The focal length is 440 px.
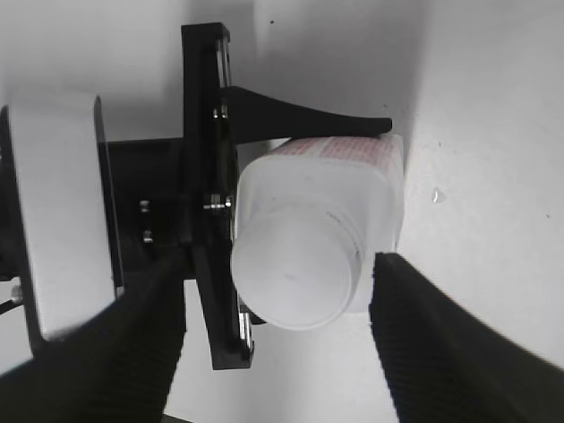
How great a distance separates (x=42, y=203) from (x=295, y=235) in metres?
0.07

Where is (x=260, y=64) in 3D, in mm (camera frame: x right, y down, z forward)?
(-12, -78, 231)

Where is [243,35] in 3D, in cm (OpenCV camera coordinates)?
(-2.0, -9.2, 22.7)

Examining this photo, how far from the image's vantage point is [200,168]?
0.602ft

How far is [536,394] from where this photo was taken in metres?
0.06

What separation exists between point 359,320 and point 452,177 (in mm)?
104

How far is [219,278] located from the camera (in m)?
0.20

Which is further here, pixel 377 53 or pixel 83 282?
pixel 377 53

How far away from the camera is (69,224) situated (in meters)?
0.12

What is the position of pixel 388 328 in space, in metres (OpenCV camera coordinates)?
(0.026, 0.028, 0.107)

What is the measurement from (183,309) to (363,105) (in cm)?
14.7

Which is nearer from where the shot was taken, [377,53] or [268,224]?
[268,224]

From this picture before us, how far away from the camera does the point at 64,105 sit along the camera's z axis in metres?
0.12

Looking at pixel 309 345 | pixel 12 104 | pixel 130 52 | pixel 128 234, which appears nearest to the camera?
pixel 12 104

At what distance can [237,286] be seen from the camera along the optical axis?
13.5 centimetres

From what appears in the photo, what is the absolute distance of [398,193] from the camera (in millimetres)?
158

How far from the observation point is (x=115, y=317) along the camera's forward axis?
0.285 feet

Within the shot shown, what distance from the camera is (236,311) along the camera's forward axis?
217 millimetres

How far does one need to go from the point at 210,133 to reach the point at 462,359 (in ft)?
0.48

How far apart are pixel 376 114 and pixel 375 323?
5.25 inches

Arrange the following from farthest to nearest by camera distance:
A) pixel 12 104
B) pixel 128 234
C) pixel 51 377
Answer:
pixel 128 234 > pixel 12 104 > pixel 51 377

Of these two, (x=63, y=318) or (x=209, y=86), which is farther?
(x=209, y=86)

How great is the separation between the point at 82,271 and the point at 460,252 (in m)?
0.19
